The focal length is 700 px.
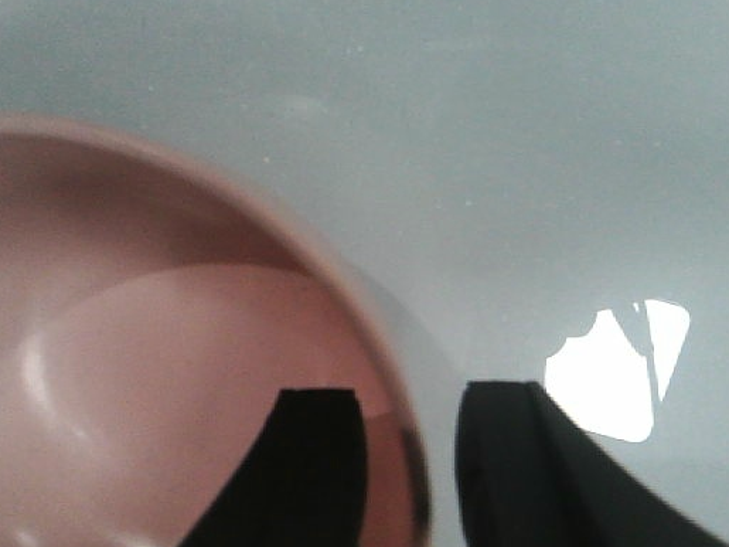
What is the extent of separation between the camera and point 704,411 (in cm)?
16.6

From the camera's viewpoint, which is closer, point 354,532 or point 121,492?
point 354,532

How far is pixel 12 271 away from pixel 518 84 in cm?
11.7

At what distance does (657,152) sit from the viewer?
0.153m

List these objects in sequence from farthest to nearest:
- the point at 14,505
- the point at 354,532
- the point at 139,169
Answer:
1. the point at 14,505
2. the point at 139,169
3. the point at 354,532

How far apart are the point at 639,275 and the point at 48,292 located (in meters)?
0.134

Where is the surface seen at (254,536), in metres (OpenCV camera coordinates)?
(-0.012, 0.029, 0.079)

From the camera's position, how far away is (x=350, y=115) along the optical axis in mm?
158

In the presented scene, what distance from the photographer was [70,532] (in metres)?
0.163

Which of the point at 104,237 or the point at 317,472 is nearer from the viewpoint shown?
the point at 317,472

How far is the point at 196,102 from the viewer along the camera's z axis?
0.165m

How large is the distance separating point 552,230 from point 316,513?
9.9 centimetres

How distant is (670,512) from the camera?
0.250 feet

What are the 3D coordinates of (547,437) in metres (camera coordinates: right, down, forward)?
(0.025, 0.022, 0.095)

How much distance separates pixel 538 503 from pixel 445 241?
87 millimetres

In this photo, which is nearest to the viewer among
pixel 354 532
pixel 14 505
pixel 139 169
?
pixel 354 532

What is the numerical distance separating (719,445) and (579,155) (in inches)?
3.10

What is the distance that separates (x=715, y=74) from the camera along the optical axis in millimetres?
147

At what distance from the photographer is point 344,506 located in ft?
0.279

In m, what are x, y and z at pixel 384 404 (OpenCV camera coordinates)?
(0.005, 0.030, 0.162)

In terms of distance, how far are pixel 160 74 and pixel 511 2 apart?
0.269 ft

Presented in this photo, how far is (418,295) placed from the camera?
0.168 metres
